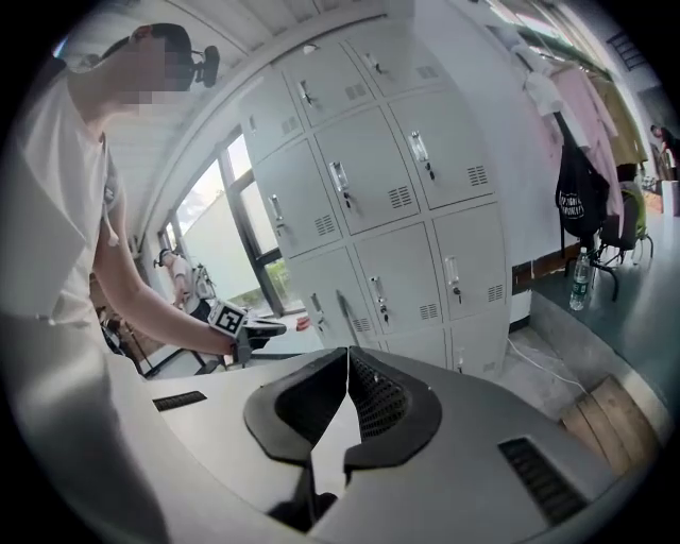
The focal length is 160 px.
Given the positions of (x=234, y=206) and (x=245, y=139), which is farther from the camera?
(x=234, y=206)

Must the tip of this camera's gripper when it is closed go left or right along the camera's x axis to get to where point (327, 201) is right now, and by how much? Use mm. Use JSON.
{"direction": "left", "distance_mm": 59}

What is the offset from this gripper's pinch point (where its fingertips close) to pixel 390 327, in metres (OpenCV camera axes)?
(0.192, 0.182, 0.539)

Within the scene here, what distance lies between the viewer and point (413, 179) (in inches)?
17.99

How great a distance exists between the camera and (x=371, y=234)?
0.55 metres

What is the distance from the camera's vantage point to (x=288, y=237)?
0.62m

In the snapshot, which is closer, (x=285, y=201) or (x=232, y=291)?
(x=285, y=201)

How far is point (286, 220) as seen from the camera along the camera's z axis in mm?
600

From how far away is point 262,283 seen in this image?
1536 millimetres

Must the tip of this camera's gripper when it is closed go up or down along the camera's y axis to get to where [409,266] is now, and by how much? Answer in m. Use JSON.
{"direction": "up", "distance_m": 0.074}

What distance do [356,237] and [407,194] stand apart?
224mm

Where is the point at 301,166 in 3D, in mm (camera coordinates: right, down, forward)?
(-167, -390, 521)

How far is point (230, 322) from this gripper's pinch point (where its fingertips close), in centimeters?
33.2

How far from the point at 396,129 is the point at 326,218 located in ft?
1.29

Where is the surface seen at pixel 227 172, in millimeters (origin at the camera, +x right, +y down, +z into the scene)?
(-1260, -1057, 1325)

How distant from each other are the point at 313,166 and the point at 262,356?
208.2 cm

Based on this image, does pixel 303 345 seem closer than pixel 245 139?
No

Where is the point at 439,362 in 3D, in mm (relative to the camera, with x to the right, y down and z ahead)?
(441, 432, 645)

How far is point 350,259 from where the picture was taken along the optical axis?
1.950ft

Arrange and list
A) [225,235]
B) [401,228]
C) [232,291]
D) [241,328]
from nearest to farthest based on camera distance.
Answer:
[241,328], [401,228], [225,235], [232,291]

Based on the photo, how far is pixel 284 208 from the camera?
586mm

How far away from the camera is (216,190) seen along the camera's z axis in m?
1.44

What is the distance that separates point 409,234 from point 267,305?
5.512 ft

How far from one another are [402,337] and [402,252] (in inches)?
14.53

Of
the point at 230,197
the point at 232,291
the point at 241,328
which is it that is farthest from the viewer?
the point at 232,291

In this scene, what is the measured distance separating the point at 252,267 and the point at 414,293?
4.981ft

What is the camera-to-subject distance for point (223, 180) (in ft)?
4.31
